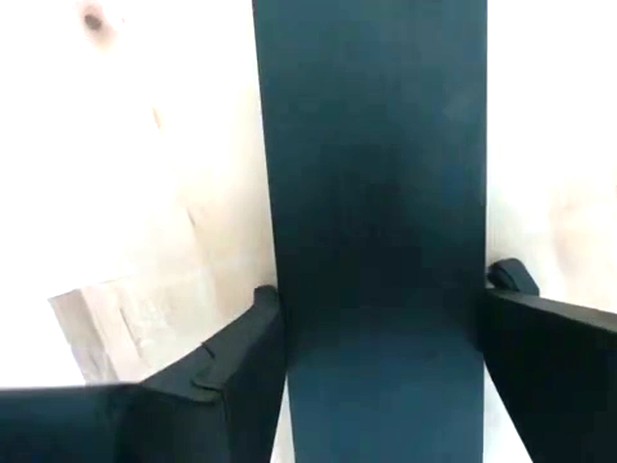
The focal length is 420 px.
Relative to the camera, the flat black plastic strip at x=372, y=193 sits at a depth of 0.086 m.
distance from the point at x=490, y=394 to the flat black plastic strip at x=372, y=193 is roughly 0.050 m
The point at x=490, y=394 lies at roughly 0.087 m from the camera.
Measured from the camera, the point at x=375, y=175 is 0.085 m away.
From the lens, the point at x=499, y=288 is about 0.093 m away.
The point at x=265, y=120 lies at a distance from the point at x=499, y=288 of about 0.064 m.
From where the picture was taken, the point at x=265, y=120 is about 0.086 m away.
